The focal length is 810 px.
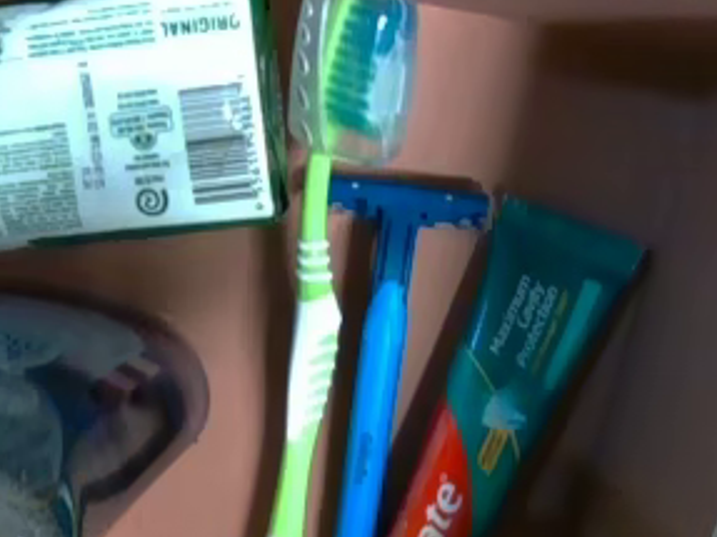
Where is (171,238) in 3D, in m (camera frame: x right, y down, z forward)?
(-0.050, -0.008, 0.212)

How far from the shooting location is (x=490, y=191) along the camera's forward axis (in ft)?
0.67

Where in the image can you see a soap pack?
(88, 108)

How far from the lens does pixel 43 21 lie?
6.99 inches

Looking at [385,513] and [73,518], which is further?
[385,513]

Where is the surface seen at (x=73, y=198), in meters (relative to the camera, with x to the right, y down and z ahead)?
(-0.067, -0.016, 0.186)

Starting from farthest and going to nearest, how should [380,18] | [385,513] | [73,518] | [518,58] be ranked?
[385,513] → [518,58] → [380,18] → [73,518]

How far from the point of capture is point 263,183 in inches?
7.17

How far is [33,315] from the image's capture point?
0.19 meters

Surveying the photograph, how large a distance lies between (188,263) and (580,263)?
9.9cm

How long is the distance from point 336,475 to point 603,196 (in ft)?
0.33

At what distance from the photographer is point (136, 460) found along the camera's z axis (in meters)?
0.17

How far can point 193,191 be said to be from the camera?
7.19 inches

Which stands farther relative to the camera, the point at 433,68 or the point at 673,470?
the point at 433,68

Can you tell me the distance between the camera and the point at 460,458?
19.8 cm

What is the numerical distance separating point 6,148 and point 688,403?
0.513ft

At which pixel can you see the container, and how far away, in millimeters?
(588, 146), 199 millimeters

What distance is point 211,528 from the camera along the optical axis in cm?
22.7

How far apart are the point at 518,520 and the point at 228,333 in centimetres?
9.2
